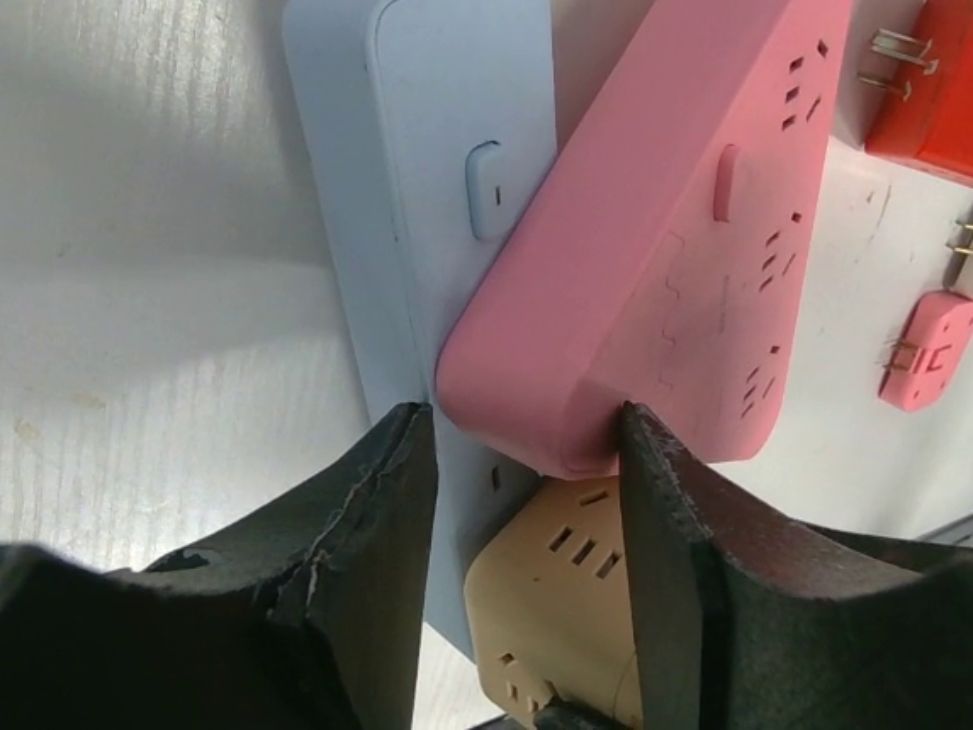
If the image were flipped left-to-right, on which side of the light blue power strip would the pink triangular adapter be, right or left?
left
Which side edge, left or right, would the pink triangular adapter leave the frame through if it took the shortest horizontal path out?
right
